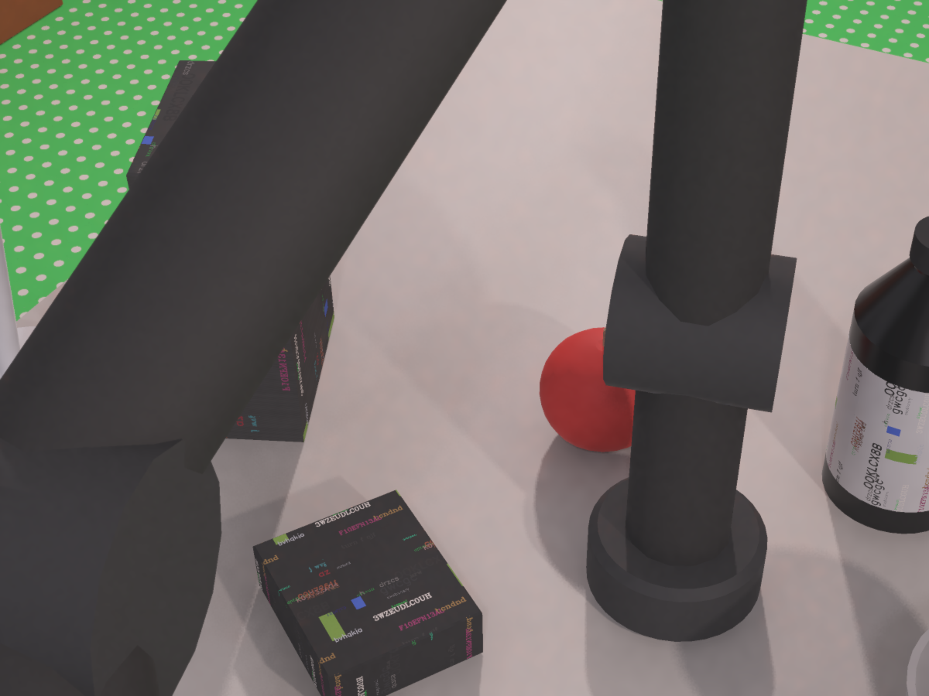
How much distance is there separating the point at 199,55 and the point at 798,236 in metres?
1.96

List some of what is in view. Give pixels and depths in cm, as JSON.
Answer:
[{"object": "box", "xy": [368, 599], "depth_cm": 64.0}]

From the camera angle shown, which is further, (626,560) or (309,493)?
(309,493)

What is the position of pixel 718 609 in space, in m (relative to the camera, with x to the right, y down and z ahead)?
(0.110, 0.113, 0.639)

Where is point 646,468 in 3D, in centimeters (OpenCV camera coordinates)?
(7.6, 5.0, 61.6)

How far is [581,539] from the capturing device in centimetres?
70.1

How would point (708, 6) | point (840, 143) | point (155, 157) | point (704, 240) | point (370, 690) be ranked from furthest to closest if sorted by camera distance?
point (840, 143) > point (370, 690) > point (704, 240) > point (708, 6) > point (155, 157)

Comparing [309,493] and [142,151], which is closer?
[142,151]

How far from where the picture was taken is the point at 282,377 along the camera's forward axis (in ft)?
2.38

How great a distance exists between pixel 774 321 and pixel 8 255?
1.85m

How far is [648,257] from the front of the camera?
1.816 feet

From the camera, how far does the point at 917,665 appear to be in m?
0.54

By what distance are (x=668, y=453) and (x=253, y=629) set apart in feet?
0.68

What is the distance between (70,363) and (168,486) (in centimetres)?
3.1

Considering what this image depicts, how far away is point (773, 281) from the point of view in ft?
1.81

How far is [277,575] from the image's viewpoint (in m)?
0.65

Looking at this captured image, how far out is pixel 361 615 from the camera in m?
0.63

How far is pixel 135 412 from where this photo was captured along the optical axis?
295mm
